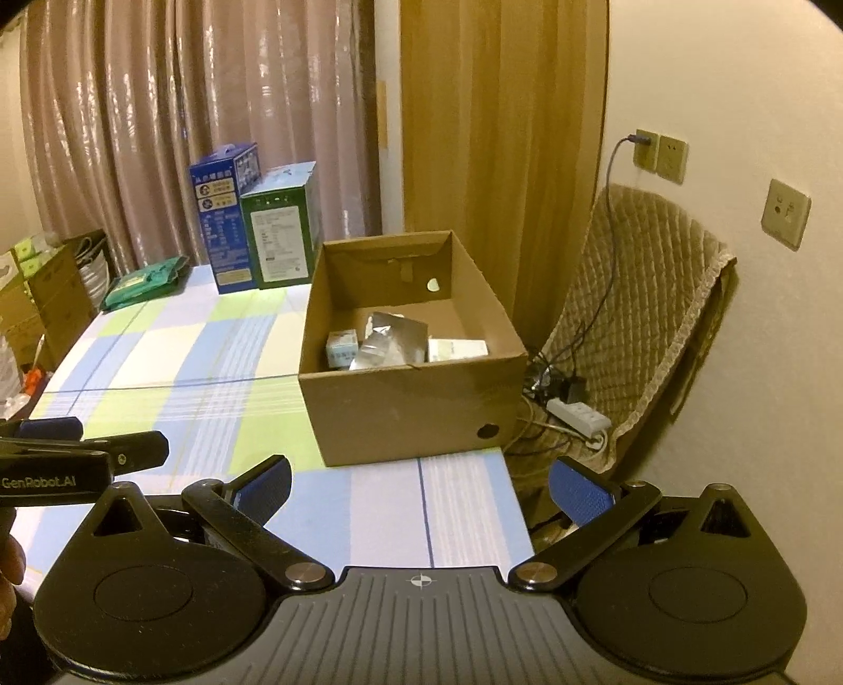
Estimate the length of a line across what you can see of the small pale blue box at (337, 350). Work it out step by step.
Physical span ≈ 3.9 cm
Opposite edges: (326, 352), (358, 347)
Apparent span = √((358 − 326)² + (352 − 347)²) = 32 px
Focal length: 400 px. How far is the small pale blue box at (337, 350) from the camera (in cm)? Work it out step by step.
Depth = focal length × physical span ÷ apparent span = 400 × 3.9 ÷ 32 = 48.8 cm
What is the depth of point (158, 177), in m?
1.326
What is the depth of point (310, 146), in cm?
141.1
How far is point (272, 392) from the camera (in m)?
0.516
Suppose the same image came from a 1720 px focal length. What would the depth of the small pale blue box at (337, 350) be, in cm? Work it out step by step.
Depth = focal length × physical span ÷ apparent span = 1720 × 3.9 ÷ 32 = 209.6 cm
